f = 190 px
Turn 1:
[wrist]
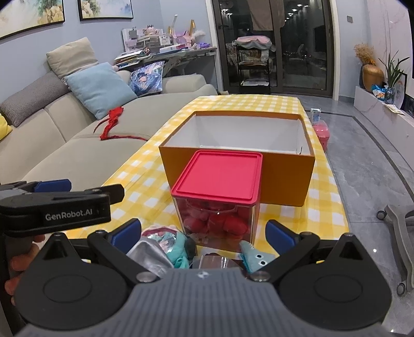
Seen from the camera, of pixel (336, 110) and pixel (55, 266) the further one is pixel (336, 110).
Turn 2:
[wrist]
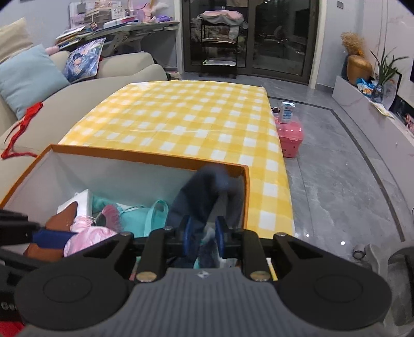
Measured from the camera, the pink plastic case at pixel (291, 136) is 0.91 metres away.
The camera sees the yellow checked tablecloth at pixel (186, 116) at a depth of 0.50 metres.
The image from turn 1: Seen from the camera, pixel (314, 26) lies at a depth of 1.73 metres.
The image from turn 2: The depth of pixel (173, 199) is 0.24 metres.
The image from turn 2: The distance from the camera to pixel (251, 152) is 0.38 metres.
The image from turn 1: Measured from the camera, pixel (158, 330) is 0.04 metres away.
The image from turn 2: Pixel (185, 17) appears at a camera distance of 1.76 metres.
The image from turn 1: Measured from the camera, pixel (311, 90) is 2.29 metres away.
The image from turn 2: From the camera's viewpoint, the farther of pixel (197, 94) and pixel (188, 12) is pixel (188, 12).
